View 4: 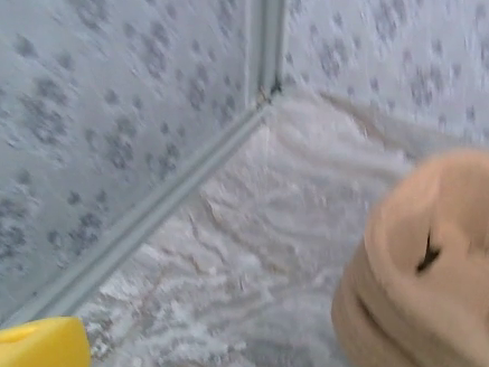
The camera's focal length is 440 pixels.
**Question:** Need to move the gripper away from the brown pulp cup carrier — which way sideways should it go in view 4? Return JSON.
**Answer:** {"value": "left"}

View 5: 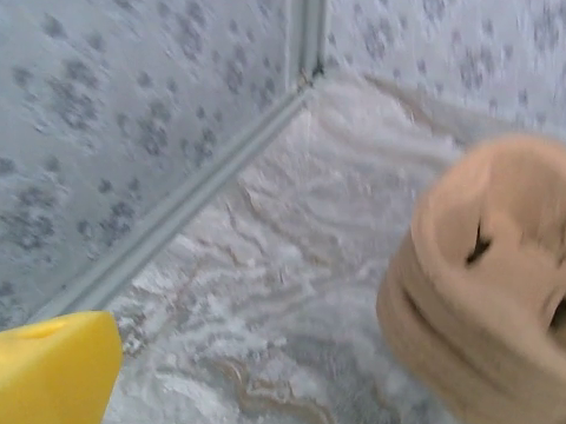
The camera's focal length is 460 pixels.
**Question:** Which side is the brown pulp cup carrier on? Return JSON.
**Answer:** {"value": "right"}

